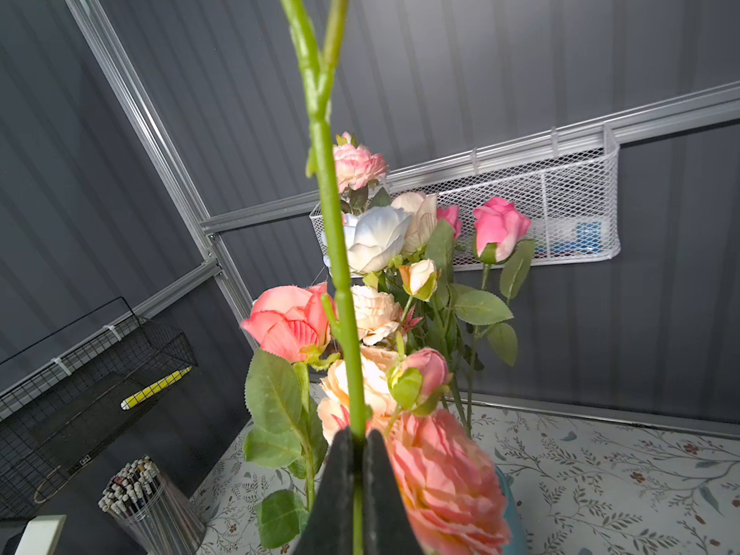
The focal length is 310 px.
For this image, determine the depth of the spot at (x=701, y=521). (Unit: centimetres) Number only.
41.4

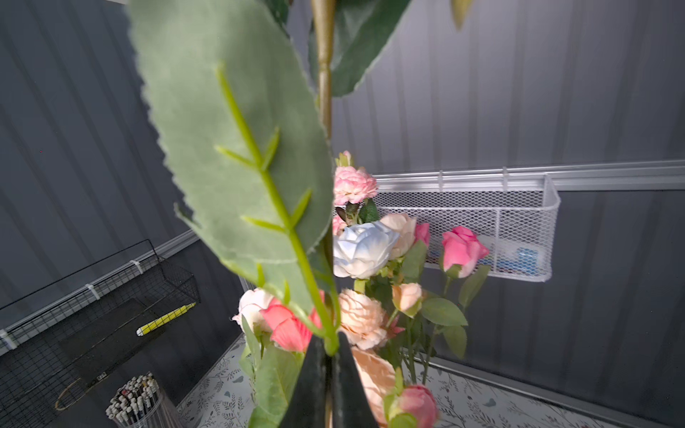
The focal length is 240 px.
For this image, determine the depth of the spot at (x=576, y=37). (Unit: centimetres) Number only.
31.0

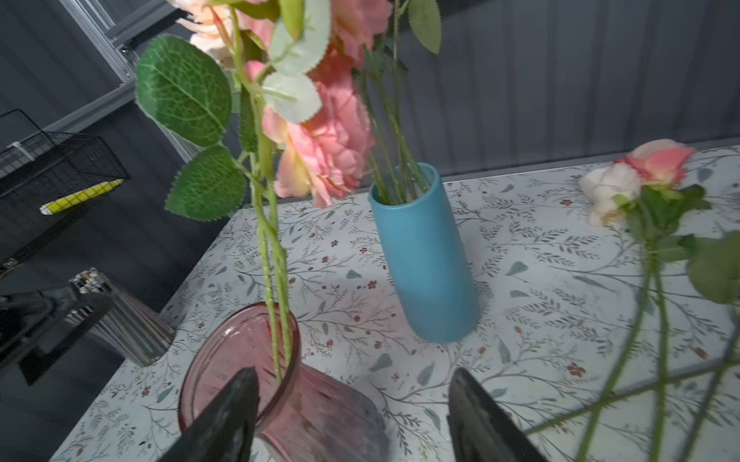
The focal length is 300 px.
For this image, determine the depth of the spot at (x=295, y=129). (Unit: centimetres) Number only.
11.9

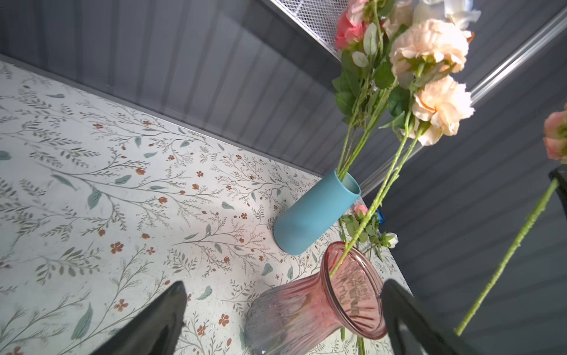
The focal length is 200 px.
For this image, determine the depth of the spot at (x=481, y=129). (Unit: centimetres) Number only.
65.0

